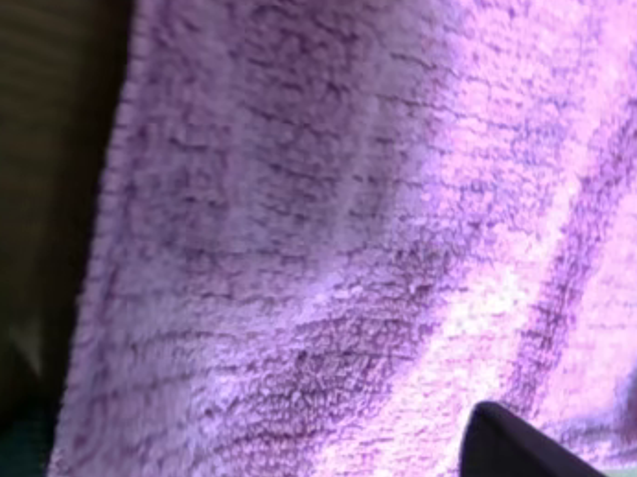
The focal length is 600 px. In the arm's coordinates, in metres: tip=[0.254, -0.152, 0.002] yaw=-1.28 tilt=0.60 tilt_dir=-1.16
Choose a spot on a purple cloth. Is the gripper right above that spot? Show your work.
Purple cloth: pixel (475, 96)
Where the gripper would land: (204, 390)
Offset right in the picture ≈ 0.063 m
Offset up in the picture ≈ 0.045 m
Picture right, in the arm's axes = (cos(yaw), sin(yaw)) = (cos(-1.28), sin(-1.28)) = (0.287, -0.958)
Picture up, in the arm's axes = (-sin(yaw), cos(yaw)) = (0.958, 0.287)
Move = offset right × picture right + offset up × picture up = 0.063 × (0.287, -0.958) + 0.045 × (0.958, 0.287) = (0.061, -0.047) m
Goal = tip + move = (0.254, -0.152) + (0.061, -0.047) = (0.315, -0.199) m
Distance to move = √(0.061² + (-0.047)²) = 0.077 m
Lined up (within 0.02 m)? 0.077 ≥ 0.02, so no
